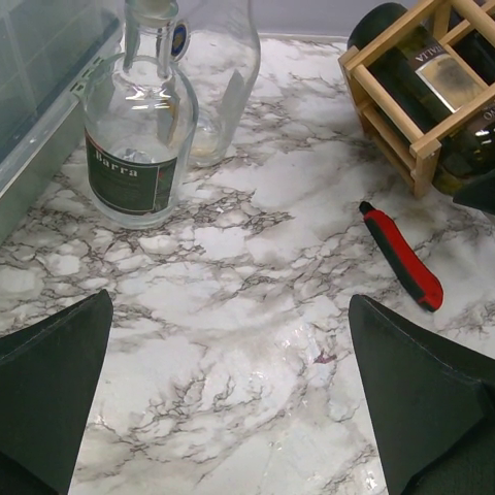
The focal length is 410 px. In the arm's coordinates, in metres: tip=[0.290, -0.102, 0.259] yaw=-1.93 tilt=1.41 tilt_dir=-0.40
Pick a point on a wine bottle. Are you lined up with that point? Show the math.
Wine bottle: at (420, 74)
Spot straight below the gripper: (161, 410)
Offset right in the picture ≈ 0.199 m
Offset up in the picture ≈ 0.288 m
Picture right, in the arm's axes = (cos(yaw), sin(yaw)) = (cos(-1.93), sin(-1.93)) = (-0.352, -0.936)
Picture up, in the arm's axes = (-sin(yaw), cos(yaw)) = (0.936, -0.352)
Move = offset right × picture right + offset up × picture up = 0.199 × (-0.352, -0.936) + 0.288 × (0.936, -0.352) = (0.200, -0.288) m
Target = tip + move = (0.290, -0.102) + (0.200, -0.288) = (0.490, -0.390) m
Distance to move = √(0.200² + (-0.288)²) = 0.351 m
Lined up (within 0.02 m)? 0.351 ≥ 0.02, so no
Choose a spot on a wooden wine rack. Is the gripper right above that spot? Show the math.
Wooden wine rack: at (417, 174)
Spot straight below the gripper: (161, 410)
Offset right in the picture ≈ 0.238 m
Offset up in the picture ≈ 0.235 m
Picture right, in the arm's axes = (cos(yaw), sin(yaw)) = (cos(-1.93), sin(-1.93)) = (-0.352, -0.936)
Picture up, in the arm's axes = (-sin(yaw), cos(yaw)) = (0.936, -0.352)
Move = offset right × picture right + offset up × picture up = 0.238 × (-0.352, -0.936) + 0.235 × (0.936, -0.352) = (0.136, -0.305) m
Target = tip + move = (0.290, -0.102) + (0.136, -0.305) = (0.426, -0.407) m
Distance to move = √(0.136² + (-0.305)²) = 0.334 m
Lined up (within 0.02 m)? 0.334 ≥ 0.02, so no
